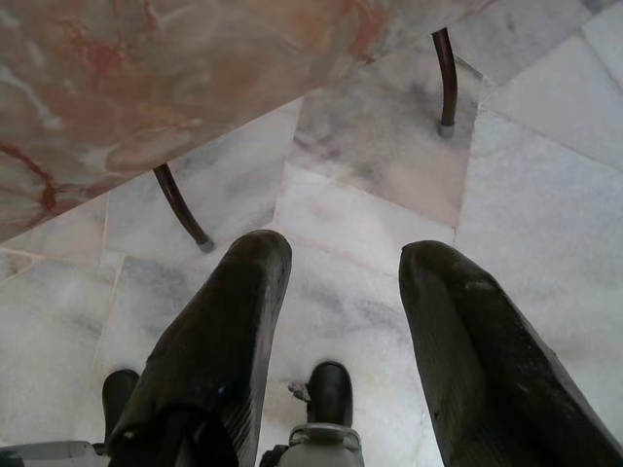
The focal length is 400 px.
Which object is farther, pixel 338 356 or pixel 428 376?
pixel 338 356

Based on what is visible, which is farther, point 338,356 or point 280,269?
point 338,356

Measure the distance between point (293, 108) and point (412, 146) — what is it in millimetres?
231

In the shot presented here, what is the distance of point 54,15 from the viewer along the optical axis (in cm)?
26.5

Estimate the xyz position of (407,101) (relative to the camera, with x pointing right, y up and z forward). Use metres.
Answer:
(0.182, 0.232, 0.720)

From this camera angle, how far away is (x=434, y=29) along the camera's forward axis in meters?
0.48

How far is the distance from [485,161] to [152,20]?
0.59 meters

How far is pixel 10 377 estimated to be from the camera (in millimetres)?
671

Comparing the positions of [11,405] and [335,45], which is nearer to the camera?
[335,45]

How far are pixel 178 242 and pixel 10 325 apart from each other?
1.103 ft

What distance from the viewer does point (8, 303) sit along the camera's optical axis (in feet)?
2.29

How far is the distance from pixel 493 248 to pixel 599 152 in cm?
26.6

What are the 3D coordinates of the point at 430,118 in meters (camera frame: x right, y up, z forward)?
(0.223, 0.199, 0.712)

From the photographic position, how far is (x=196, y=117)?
0.42 meters

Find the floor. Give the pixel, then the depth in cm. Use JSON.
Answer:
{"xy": [546, 126], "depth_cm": 70.0}

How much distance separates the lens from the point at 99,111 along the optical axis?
0.36 meters

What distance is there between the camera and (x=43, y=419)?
2.141ft

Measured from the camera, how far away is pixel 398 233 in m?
0.67
